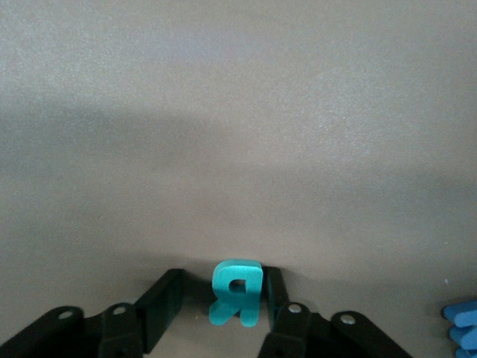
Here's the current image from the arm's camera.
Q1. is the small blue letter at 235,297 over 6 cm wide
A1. no

